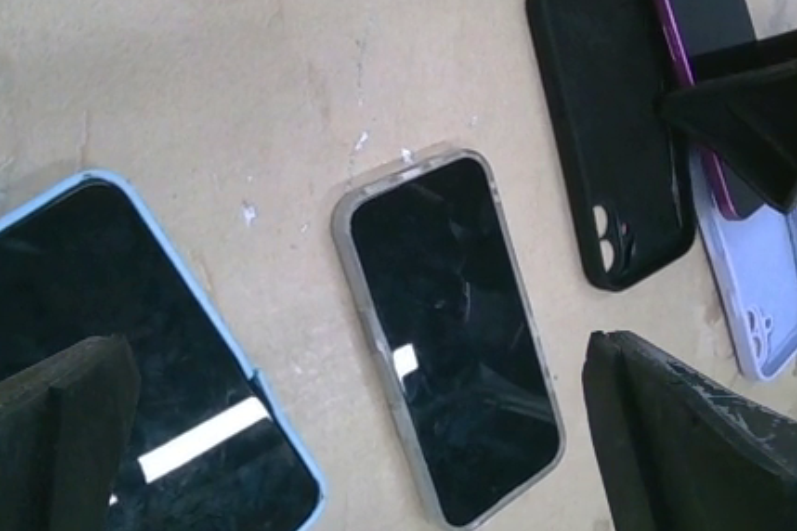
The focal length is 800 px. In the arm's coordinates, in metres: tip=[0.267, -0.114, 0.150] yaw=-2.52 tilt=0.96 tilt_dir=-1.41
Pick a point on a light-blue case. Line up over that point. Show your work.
Light-blue case: at (17, 216)
Spot straight below the gripper: (162, 292)
Gap right in the image ≈ -0.043 m
Gap up in the image ≈ 0.024 m
Image right, in the arm's axes = (cos(yaw), sin(yaw)) = (cos(-2.52), sin(-2.52)) = (-0.813, -0.582)
Image up, in the arm's axes = (-sin(yaw), cos(yaw)) = (0.582, -0.813)
Move = gap right × image right + gap up × image up = -0.043 × (-0.813, -0.582) + 0.024 × (0.582, -0.813) = (0.049, 0.006) m
Target = tip + move = (0.267, -0.114) + (0.049, 0.006) = (0.316, -0.108) m
Distance to move = √(0.049² + 0.006²) = 0.049 m
Lined up to begin with (within 0.02 m)? 0.049 ≥ 0.02, so no
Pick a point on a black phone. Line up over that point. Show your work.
Black phone: at (422, 231)
Spot straight below the gripper: (162, 292)
Gap right in the image ≈ 0.104 m
Gap up in the image ≈ 0.019 m
Image right, in the arm's axes = (cos(yaw), sin(yaw)) = (cos(-2.52), sin(-2.52)) = (-0.813, -0.582)
Image up, in the arm's axes = (-sin(yaw), cos(yaw)) = (0.582, -0.813)
Move = gap right × image right + gap up × image up = 0.104 × (-0.813, -0.582) + 0.019 × (0.582, -0.813) = (-0.073, -0.076) m
Target = tip + move = (0.267, -0.114) + (-0.073, -0.076) = (0.194, -0.190) m
Distance to move = √((-0.073)² + (-0.076)²) = 0.105 m
Lined up to begin with (within 0.02 m)? 0.105 ≥ 0.02, so no
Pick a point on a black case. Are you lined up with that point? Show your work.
Black case: at (602, 58)
Spot straight below the gripper: (162, 292)
Gap right in the image ≈ 0.206 m
Gap up in the image ≈ 0.099 m
Image right, in the arm's axes = (cos(yaw), sin(yaw)) = (cos(-2.52), sin(-2.52)) = (-0.813, -0.582)
Image up, in the arm's axes = (-sin(yaw), cos(yaw)) = (0.582, -0.813)
Move = gap right × image right + gap up × image up = 0.206 × (-0.813, -0.582) + 0.099 × (0.582, -0.813) = (-0.110, -0.200) m
Target = tip + move = (0.267, -0.114) + (-0.110, -0.200) = (0.157, -0.314) m
Distance to move = √((-0.110)² + (-0.200)²) = 0.228 m
Lined up (within 0.02 m)? 0.228 ≥ 0.02, so no
